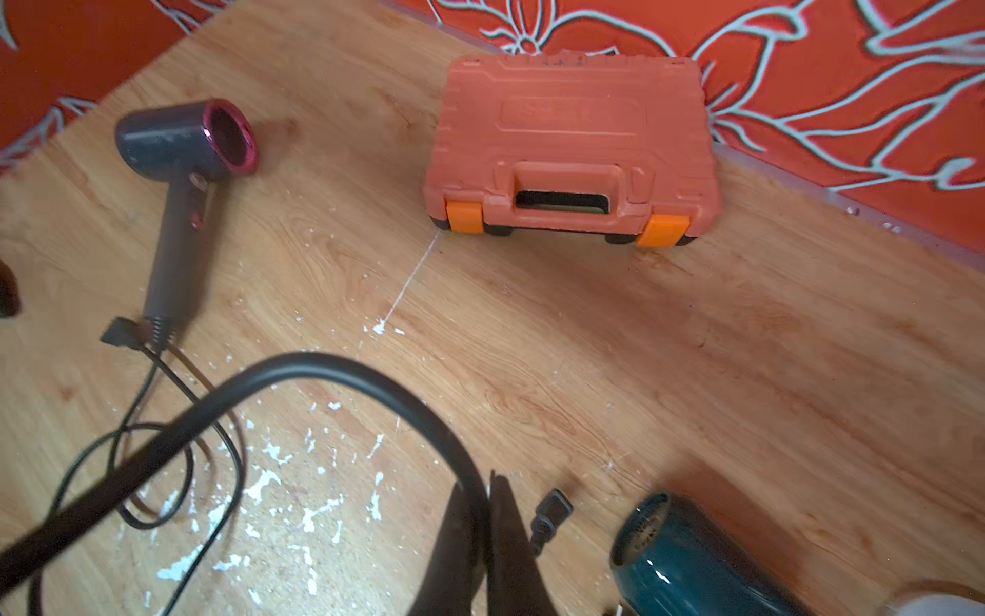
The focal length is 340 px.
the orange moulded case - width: 259 mm
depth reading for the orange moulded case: 332 mm
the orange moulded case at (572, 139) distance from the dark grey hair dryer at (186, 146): 403 mm
